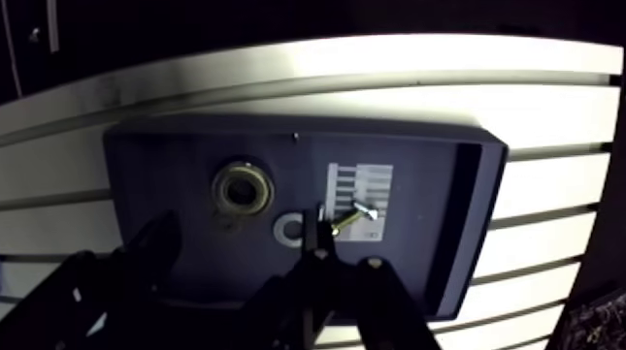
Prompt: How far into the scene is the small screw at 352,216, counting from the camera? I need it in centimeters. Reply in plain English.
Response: From the viewpoint of this photo, the small screw at 352,216 is 21.1 centimeters away.

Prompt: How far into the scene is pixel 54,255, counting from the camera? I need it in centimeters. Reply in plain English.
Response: From the viewpoint of this photo, pixel 54,255 is 23.5 centimeters away.

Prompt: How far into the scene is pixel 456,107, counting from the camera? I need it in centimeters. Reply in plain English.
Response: From the viewpoint of this photo, pixel 456,107 is 19.7 centimeters away.

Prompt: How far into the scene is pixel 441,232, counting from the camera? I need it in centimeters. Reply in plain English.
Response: From the viewpoint of this photo, pixel 441,232 is 22.3 centimeters away.

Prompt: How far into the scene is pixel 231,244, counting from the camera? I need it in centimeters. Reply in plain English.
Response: From the viewpoint of this photo, pixel 231,244 is 22.2 centimeters away.

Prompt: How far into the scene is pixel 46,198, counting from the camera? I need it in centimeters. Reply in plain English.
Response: From the viewpoint of this photo, pixel 46,198 is 21.9 centimeters away.

